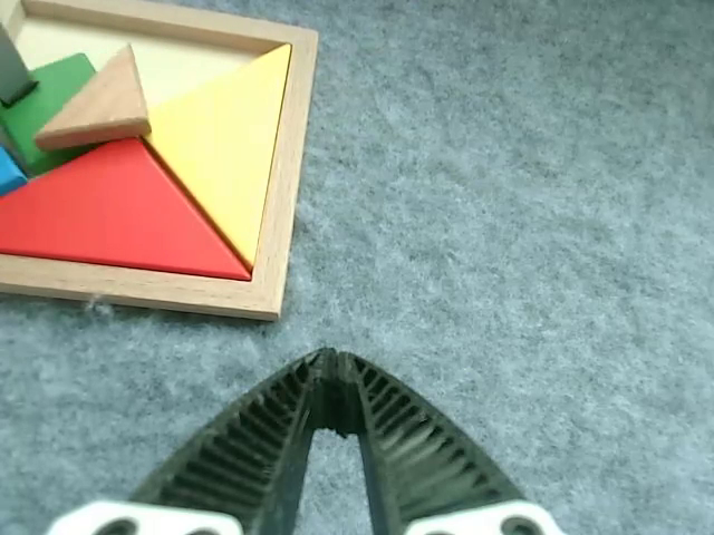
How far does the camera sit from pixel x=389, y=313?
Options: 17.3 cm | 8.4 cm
17.3 cm
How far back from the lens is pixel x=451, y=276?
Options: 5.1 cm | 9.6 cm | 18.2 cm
18.2 cm
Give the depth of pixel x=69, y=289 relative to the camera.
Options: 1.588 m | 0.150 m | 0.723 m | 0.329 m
0.150 m
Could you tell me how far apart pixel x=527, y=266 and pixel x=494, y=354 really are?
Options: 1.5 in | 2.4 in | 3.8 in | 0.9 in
1.5 in
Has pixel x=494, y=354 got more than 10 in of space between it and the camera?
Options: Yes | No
No
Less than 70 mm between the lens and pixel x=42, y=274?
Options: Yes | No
No
